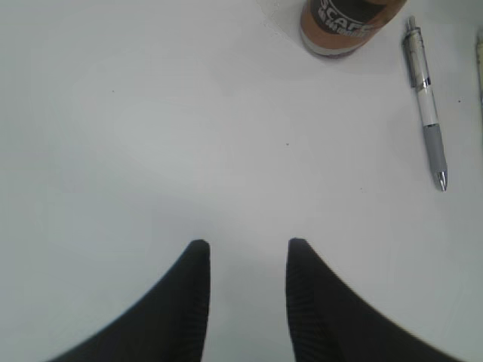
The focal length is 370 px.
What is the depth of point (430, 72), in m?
0.324
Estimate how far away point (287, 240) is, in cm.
29.9
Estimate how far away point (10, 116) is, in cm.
28.4
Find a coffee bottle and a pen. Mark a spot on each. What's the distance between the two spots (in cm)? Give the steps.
Coffee bottle: pixel (336, 26), depth: about 26.1 cm
Pen: pixel (413, 44), depth: about 31.5 cm
Offset across the image: about 7.9 cm
Depth offset = 31.5 - 26.1 = 5.4 cm
Distance = sqrt(offset across the image^2 + depth offset^2) = sqrt(7.9^2 + 5.4^2) = 9.6 cm
